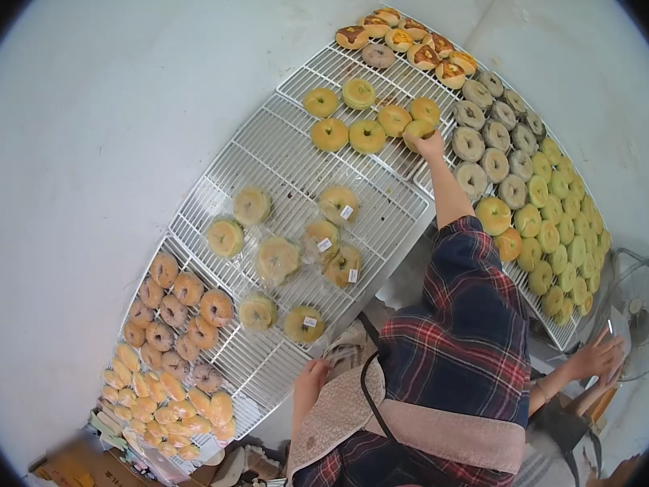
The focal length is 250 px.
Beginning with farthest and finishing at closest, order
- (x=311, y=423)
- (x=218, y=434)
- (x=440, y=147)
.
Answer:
(x=218, y=434) → (x=440, y=147) → (x=311, y=423)

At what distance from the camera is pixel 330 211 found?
22.45 inches

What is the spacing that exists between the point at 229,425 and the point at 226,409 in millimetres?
63

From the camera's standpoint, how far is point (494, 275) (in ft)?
0.776

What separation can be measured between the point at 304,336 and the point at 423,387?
0.433 meters

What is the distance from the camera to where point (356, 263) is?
0.597 meters

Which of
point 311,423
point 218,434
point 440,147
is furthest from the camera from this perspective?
point 218,434

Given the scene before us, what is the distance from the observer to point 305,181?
2.108ft

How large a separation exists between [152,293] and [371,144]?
752 millimetres

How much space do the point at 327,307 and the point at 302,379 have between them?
0.724ft

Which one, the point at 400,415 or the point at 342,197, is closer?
the point at 400,415

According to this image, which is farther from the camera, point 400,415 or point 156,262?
point 156,262

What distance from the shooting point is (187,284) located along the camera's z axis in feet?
1.986

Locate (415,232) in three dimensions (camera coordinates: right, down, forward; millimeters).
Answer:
(238, -29, 626)

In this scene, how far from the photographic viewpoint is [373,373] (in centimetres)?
30.0

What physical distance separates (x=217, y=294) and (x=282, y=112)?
534mm

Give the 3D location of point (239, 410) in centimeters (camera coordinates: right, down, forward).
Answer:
(-27.6, 54.1, 64.4)

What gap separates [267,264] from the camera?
1.812 ft

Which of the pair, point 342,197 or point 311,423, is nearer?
point 311,423

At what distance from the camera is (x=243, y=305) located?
0.592m

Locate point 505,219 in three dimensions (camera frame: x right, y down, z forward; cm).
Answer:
(49.3, -6.8, 54.9)

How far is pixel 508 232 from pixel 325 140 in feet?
1.847

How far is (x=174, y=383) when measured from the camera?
61.1 cm
